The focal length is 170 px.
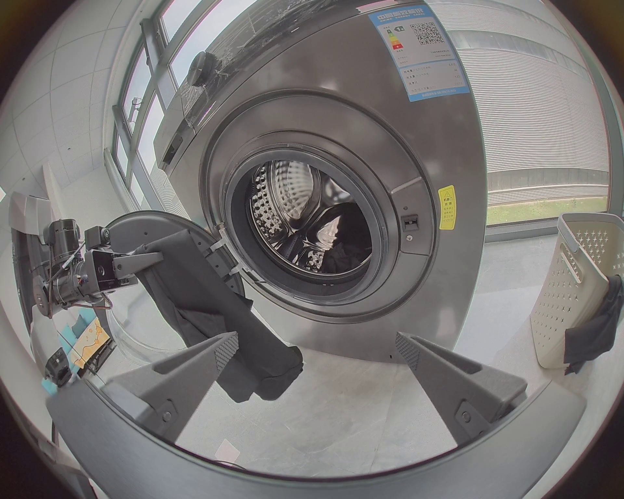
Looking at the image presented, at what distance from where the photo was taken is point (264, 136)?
20.6 centimetres

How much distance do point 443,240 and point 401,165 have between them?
10.8 cm

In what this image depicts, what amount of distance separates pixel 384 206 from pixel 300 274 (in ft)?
0.964

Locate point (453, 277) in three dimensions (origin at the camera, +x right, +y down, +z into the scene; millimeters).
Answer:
(209, 41, 205)

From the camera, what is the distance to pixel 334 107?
150 mm

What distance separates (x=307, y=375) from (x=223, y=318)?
38.2 cm

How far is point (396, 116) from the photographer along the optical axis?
130mm

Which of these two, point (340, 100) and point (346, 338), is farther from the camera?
point (346, 338)

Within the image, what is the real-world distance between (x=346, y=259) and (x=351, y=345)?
244 mm

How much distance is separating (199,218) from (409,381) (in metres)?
0.679

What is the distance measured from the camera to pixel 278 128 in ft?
0.630

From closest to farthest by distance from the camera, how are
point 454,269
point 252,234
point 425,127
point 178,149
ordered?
1. point 425,127
2. point 454,269
3. point 178,149
4. point 252,234

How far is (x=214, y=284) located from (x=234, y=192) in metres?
0.169

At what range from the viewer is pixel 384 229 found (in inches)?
8.37

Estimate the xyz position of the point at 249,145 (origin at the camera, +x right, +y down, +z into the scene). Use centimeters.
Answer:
(-9.6, -15.9, 22.2)

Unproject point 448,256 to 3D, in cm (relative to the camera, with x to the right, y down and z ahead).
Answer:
(18.4, 0.9, 19.3)

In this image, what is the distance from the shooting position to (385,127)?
143mm

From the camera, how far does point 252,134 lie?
0.209 metres

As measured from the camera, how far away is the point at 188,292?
0.670ft

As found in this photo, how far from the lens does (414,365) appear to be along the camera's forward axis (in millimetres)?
74

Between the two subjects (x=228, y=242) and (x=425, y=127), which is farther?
(x=228, y=242)

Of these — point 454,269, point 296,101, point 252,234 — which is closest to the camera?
point 296,101

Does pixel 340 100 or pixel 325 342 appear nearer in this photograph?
pixel 340 100
